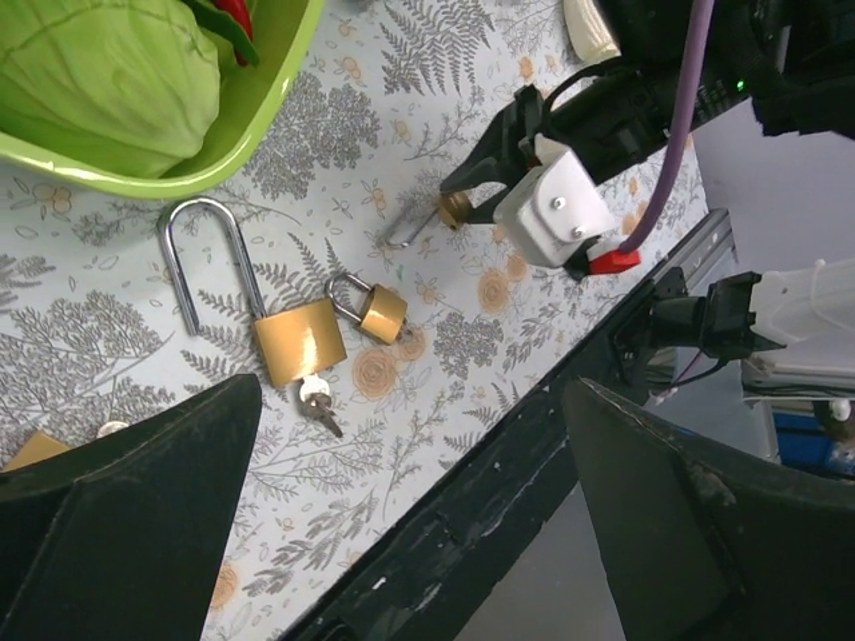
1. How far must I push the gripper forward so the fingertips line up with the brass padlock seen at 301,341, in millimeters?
about 127 mm
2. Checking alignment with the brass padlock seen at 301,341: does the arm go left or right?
left
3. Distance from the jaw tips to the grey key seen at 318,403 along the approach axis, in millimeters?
about 103 mm
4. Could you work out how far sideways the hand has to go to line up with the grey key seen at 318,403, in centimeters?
left 6.6 cm
